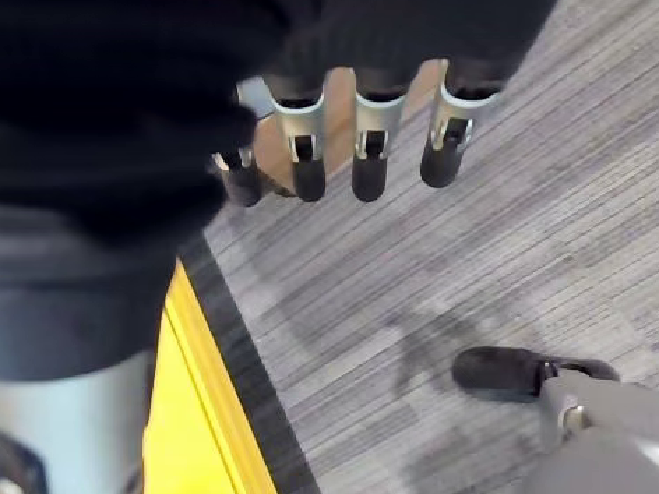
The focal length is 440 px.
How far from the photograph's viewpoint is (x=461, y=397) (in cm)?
61.8

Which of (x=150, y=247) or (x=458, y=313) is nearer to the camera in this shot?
(x=150, y=247)

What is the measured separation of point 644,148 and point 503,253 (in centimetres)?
20.7

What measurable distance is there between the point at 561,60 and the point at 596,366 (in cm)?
40.8

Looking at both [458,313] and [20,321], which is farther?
[458,313]

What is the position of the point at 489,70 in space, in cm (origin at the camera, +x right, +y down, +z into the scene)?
(3.9, -4.3, 11.6)

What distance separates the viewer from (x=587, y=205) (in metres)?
0.606

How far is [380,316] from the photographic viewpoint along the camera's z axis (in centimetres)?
67.3

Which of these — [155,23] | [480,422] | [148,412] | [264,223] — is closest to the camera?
[155,23]

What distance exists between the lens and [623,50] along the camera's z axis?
2.037ft

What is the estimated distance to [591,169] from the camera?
0.611m

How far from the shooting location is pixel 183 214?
6.4 centimetres

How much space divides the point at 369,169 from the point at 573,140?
53.6cm

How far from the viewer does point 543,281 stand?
23.93 inches

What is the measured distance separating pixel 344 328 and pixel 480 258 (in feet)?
0.737

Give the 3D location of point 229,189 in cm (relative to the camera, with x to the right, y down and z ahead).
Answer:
(-4.2, -2.4, 18.2)

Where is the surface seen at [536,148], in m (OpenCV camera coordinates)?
(0.281, -0.133, 0.637)

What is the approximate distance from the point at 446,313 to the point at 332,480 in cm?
30.6

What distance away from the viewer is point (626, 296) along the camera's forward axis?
22.63 inches

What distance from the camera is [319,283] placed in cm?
71.4

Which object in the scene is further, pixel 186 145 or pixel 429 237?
pixel 429 237

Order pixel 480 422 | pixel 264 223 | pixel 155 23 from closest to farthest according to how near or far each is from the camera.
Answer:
1. pixel 155 23
2. pixel 480 422
3. pixel 264 223

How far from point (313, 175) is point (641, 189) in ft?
1.843
